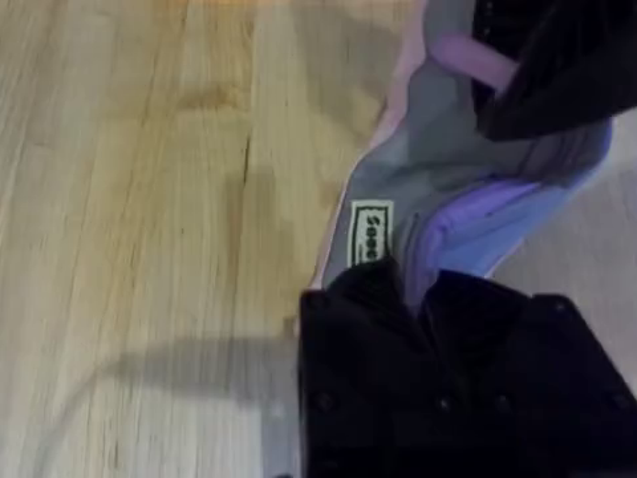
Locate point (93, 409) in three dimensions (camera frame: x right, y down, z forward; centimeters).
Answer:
(-11.6, 8.8, 24.2)

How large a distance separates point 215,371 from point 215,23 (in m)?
0.225

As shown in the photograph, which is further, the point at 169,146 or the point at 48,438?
the point at 169,146

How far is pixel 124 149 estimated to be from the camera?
28.9 cm

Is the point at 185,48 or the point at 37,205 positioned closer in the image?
the point at 37,205

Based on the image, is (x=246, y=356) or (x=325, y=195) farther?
(x=325, y=195)

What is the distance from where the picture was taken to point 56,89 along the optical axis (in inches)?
11.81

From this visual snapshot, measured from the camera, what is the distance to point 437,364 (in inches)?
5.04

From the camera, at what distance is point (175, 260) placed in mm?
268

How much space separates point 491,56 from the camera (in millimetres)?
178

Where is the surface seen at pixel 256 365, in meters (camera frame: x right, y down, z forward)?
(-0.033, 0.067, 0.252)

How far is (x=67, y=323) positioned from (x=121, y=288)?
0.034m

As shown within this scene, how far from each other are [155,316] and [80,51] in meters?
0.186

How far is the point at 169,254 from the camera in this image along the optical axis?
26.9cm

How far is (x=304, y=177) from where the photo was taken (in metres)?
0.287

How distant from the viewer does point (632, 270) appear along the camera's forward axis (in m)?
0.278

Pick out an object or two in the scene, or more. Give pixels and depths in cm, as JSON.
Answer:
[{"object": "bag", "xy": [451, 146], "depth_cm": 18.4}]

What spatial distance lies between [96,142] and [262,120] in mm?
103
